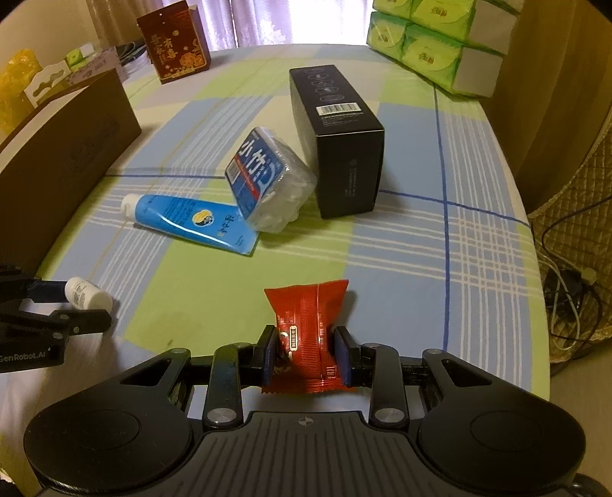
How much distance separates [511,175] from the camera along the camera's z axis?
0.23m

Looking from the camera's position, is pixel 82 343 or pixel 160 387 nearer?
pixel 160 387

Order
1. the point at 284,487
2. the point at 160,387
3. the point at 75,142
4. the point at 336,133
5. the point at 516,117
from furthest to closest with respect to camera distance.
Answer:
the point at 516,117 → the point at 75,142 → the point at 336,133 → the point at 160,387 → the point at 284,487

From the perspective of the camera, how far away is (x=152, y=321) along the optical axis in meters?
0.18

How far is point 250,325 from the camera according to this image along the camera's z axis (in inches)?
6.88

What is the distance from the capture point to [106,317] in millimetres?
173

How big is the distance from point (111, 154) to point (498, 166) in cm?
45.7

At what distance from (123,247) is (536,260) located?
1.167 feet

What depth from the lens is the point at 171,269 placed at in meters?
0.20

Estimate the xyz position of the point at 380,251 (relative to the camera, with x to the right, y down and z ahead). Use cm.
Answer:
(5.5, -0.8, 19.5)

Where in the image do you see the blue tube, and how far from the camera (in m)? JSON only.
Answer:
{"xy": [191, 220], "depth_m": 0.214}

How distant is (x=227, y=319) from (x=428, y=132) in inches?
10.64

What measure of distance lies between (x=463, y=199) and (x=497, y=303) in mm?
96

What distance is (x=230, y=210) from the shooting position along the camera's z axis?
0.22m

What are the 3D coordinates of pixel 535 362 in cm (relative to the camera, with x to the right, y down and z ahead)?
(16.0, 6.8, 13.7)

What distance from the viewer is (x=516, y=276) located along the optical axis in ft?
0.56

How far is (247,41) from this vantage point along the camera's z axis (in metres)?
1.11

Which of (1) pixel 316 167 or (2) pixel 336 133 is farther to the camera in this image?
(1) pixel 316 167
